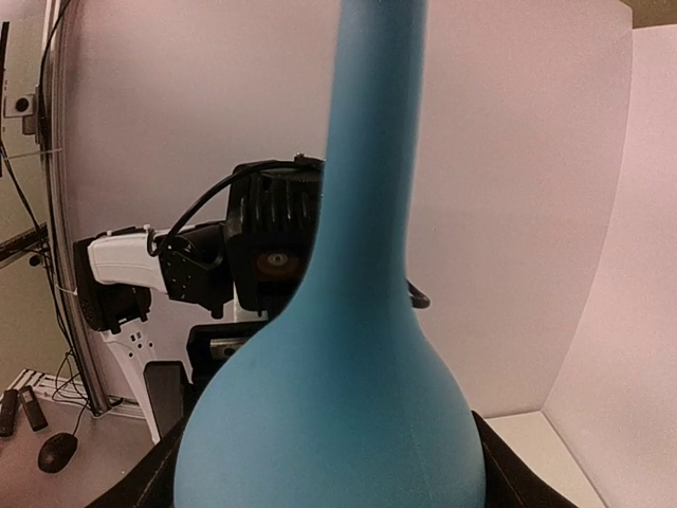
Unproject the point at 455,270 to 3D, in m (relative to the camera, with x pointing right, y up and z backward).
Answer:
(0.218, -0.028, -0.615)

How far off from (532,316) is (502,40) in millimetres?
532

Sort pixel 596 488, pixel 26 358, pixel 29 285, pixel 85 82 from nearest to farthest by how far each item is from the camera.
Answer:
pixel 85 82, pixel 596 488, pixel 29 285, pixel 26 358

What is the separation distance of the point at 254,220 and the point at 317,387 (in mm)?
71

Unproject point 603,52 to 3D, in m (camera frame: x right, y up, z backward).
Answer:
(0.524, 0.389, -0.487)

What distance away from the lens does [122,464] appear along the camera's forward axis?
0.53 m

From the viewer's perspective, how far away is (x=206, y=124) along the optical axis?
0.50 m

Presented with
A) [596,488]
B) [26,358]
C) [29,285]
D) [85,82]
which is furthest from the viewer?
[26,358]

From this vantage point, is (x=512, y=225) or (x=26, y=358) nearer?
(x=512, y=225)

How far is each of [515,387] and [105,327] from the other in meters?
0.82

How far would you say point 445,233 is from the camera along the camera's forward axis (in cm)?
59.0

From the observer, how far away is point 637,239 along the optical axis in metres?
0.53

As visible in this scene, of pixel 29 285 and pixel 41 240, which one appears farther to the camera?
pixel 29 285

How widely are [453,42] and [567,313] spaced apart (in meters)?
0.60

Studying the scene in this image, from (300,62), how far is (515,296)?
0.57 metres

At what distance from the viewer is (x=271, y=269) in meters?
0.13

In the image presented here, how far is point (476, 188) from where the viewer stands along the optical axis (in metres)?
0.57

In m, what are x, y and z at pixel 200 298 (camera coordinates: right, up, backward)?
(-0.101, -0.034, -0.268)

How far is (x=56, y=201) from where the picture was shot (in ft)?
1.61

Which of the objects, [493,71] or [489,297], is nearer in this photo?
[493,71]

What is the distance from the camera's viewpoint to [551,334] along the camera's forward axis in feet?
2.27

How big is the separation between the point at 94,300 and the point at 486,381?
0.75 meters

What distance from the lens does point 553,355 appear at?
71.2cm
